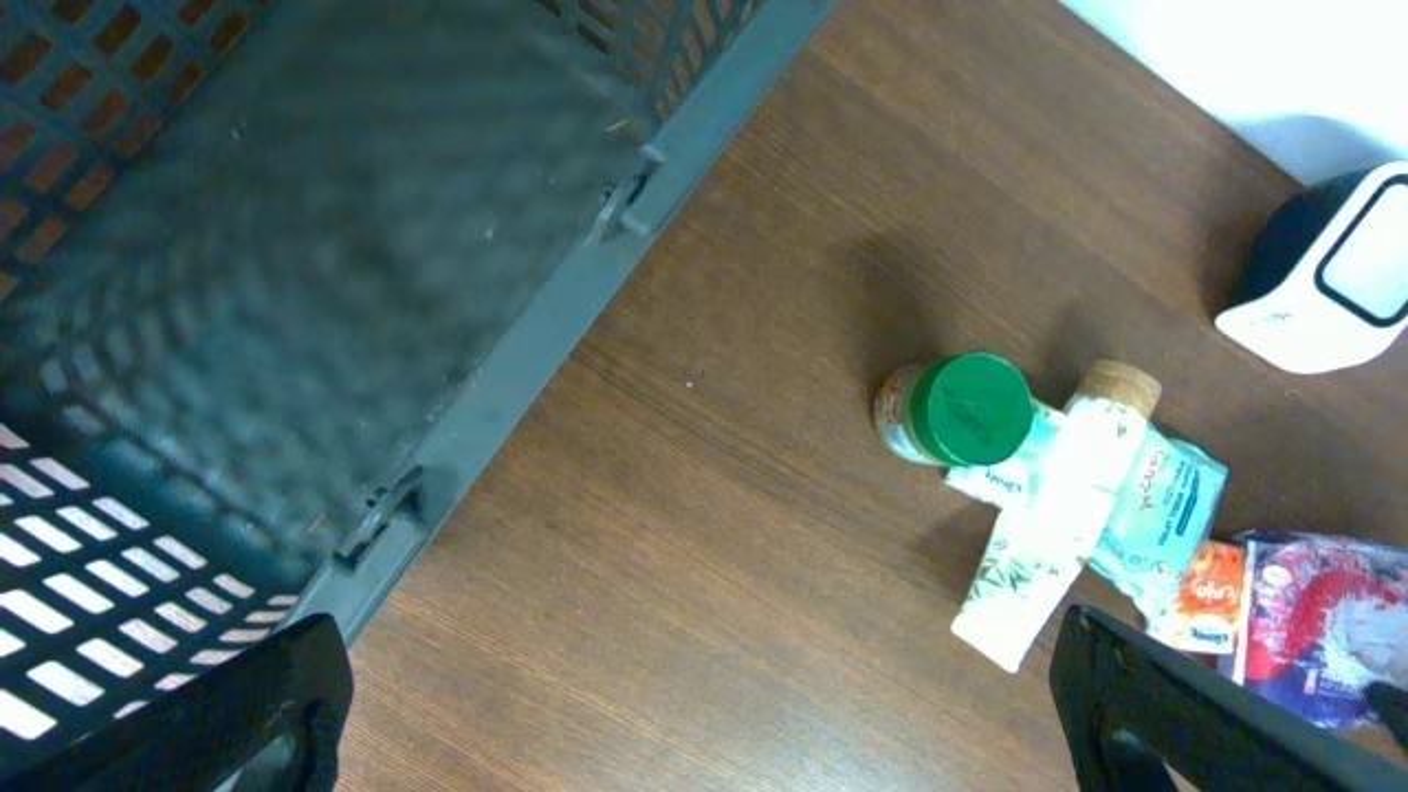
### For my lab report, what is the width of the jar? Use mm.
Roughly 60 mm.

### Estimate the camera's range to the jar. Use mm.
Roughly 405 mm.

### how long is the jar
Use mm.
Roughly 95 mm.

